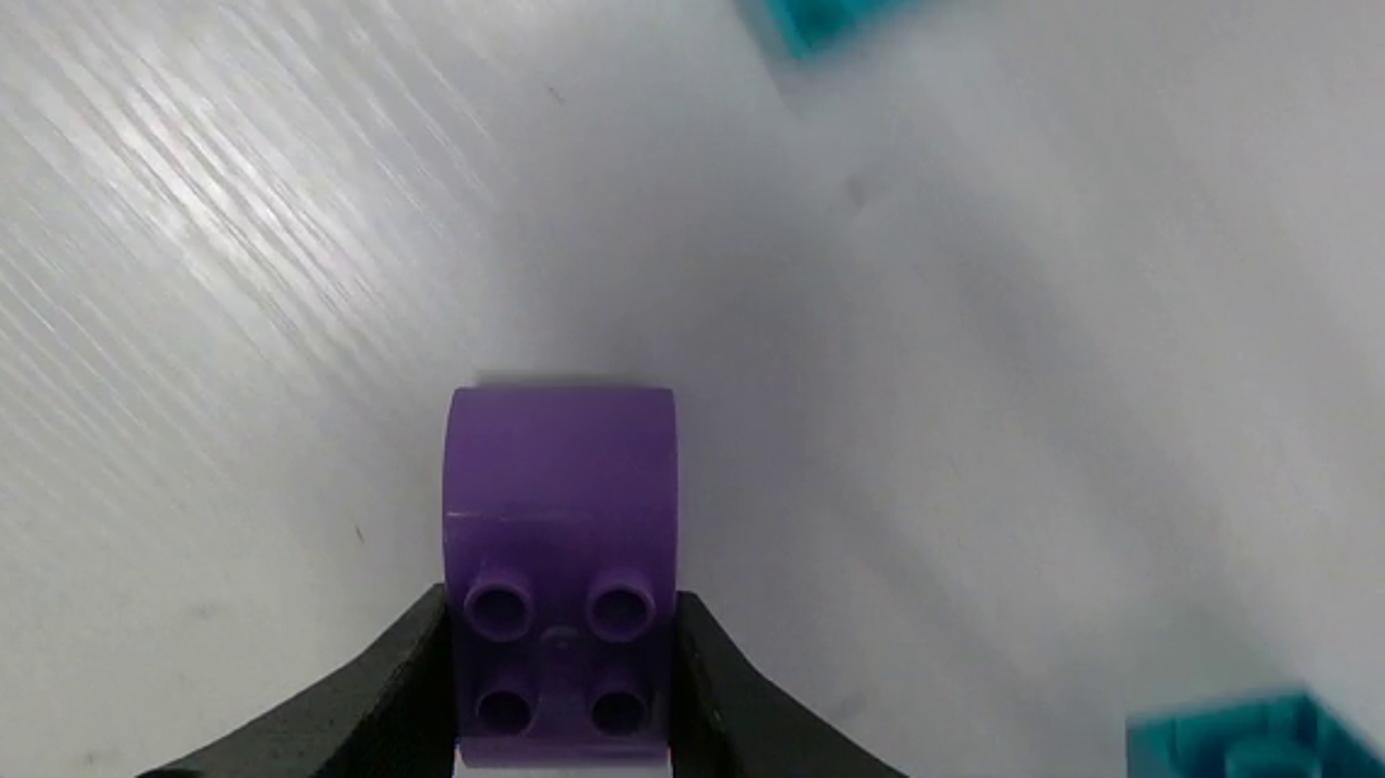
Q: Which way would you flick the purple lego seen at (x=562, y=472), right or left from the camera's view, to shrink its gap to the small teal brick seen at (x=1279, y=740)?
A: Right.
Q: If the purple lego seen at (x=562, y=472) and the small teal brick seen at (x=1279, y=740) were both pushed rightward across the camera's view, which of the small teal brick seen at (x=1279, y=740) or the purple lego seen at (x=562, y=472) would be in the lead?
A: The small teal brick.
